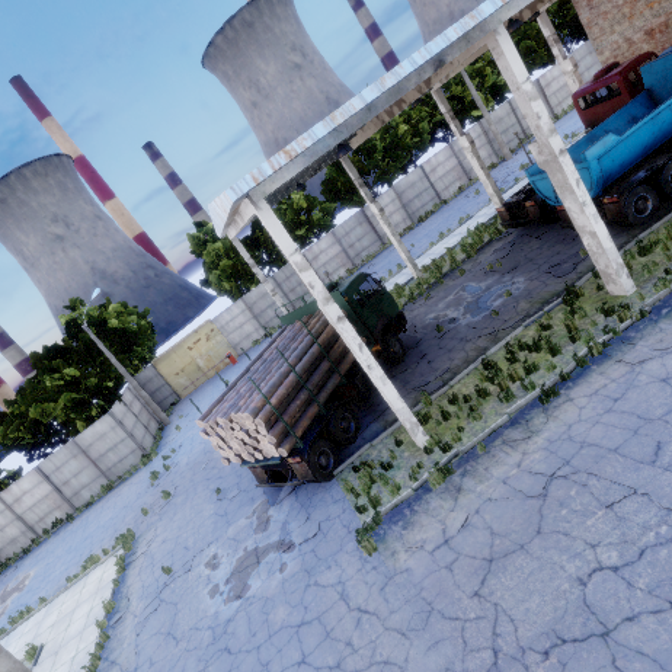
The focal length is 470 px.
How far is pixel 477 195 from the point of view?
34675 millimetres

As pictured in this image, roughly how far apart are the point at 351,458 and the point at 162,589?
736 cm

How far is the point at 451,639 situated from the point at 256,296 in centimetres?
3114

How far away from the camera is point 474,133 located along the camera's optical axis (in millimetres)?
39757

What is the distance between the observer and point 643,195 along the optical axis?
16.2 meters

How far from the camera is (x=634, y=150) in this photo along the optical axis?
1609cm

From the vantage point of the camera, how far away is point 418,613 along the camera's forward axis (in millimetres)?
8715

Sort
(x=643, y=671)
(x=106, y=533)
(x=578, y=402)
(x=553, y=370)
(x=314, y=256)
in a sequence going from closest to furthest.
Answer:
(x=643, y=671), (x=578, y=402), (x=553, y=370), (x=106, y=533), (x=314, y=256)

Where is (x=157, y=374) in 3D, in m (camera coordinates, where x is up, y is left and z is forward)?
(-3.07, 14.25, 35.75)

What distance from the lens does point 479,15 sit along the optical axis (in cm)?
1059

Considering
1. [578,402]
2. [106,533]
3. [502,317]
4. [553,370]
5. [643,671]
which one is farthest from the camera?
[106,533]

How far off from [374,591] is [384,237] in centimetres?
3235

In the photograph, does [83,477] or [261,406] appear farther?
[83,477]

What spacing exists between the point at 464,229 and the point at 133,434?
24.1m

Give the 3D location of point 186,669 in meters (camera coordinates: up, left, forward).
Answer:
(-7.95, 3.57, 10.70)

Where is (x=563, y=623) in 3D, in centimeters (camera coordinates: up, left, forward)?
(-429, -336, 727)

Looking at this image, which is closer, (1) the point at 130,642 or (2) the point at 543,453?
(2) the point at 543,453

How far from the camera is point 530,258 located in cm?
1967

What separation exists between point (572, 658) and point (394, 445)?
7247 millimetres

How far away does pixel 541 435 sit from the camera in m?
10.8

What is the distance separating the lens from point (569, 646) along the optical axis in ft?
22.9

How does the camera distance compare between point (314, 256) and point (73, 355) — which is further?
point (314, 256)

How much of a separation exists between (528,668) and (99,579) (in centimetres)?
1674
